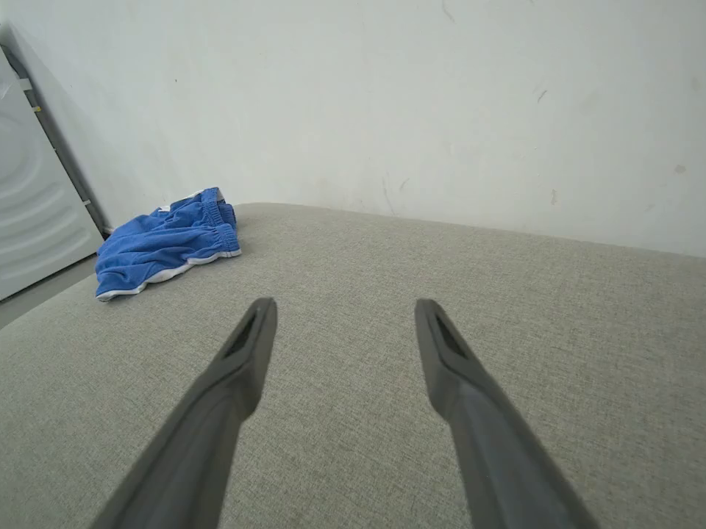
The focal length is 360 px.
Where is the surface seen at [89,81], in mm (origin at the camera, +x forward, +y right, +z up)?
(1038, -782, 545)

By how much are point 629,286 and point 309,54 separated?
1.803 feet

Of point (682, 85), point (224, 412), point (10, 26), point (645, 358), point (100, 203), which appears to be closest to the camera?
point (224, 412)

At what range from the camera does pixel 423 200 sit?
0.603 m

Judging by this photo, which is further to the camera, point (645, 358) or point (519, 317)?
point (519, 317)

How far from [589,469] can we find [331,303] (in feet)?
0.654

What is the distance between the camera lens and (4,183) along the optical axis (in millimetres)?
1255

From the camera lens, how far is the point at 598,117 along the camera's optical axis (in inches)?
16.17

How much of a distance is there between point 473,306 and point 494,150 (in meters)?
0.304

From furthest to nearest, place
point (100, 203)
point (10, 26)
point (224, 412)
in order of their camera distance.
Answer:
point (100, 203), point (10, 26), point (224, 412)

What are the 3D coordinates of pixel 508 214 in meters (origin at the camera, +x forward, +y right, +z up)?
(0.532, 0.226, 0.072)

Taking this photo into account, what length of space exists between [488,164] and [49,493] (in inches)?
22.03

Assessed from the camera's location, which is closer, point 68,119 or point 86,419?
point 86,419

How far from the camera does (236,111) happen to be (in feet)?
2.459

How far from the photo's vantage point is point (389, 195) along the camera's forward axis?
0.638m

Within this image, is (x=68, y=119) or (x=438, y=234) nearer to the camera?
(x=438, y=234)

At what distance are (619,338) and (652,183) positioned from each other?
28.7 centimetres

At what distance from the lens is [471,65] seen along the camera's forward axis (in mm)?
458

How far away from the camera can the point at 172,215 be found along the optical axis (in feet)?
1.664

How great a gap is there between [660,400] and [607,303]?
8.8 centimetres

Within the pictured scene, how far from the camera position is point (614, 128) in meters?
0.407

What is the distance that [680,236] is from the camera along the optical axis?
1.382ft

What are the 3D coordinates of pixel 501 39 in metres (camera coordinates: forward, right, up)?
(0.424, 0.175, 0.266)
